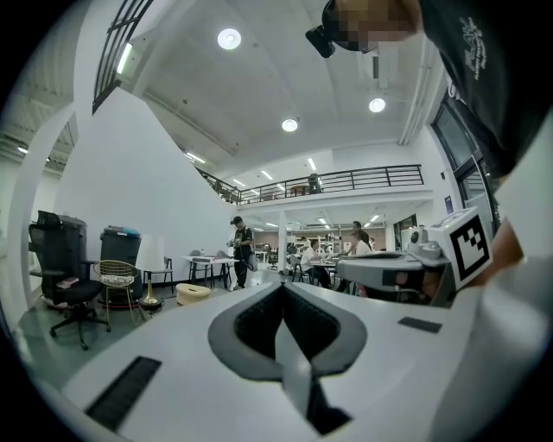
What's the distance between the spot at (205, 122) and the spot at (214, 133), in feet?
~2.4 feet

Tell me the distance from the camera to the spot at (158, 208). Answer in feet.
~6.5 feet

What depth does the camera see the spot at (373, 217) at, in feet?
~16.5 feet

Which of these is closer to the viewer: the spot at (185, 185) or the spot at (214, 133)?
the spot at (185, 185)

What depth would a depth sensor at the camera report for the spot at (269, 122), in feet?
~14.9 feet

What's the as-the-crow-flies distance from the spot at (373, 217) to the spot at (374, 206), in feet?
~4.5 feet

What's the depth of the spot at (374, 206) in this frame, in feet?
~13.1 feet

